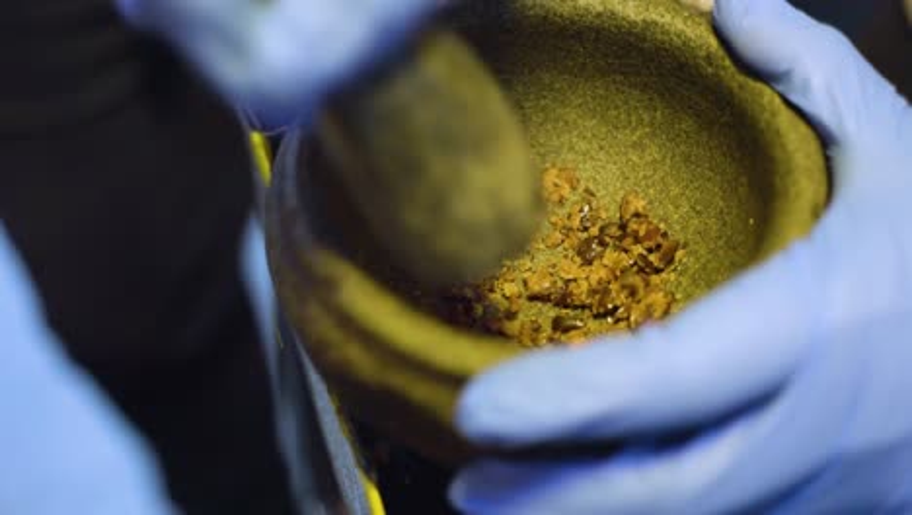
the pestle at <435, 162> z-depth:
39.8 centimetres.
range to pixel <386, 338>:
41.4 centimetres.
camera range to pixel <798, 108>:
47.1 centimetres.
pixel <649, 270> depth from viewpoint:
52.1 centimetres.
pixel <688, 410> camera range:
41.8 centimetres.
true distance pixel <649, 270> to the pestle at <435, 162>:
14.1 centimetres.
